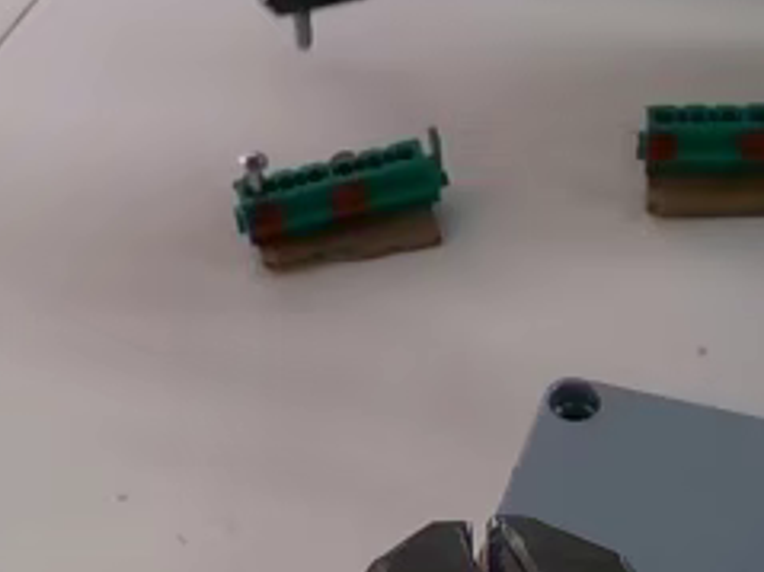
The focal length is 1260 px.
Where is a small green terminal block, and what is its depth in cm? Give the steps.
Pixel: (717, 161)
Opposite edges: (750, 105), (755, 211)
Apparent size = √((755 - 750)² + (211 - 105)²) = 106 px
Actual size ≈ 2.3 cm
Depth = focal length · actual size / apparent size = 1260 · 2.3 / 106 = 27.3 cm
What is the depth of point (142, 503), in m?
0.243
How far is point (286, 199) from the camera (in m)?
0.272
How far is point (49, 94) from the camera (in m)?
0.328
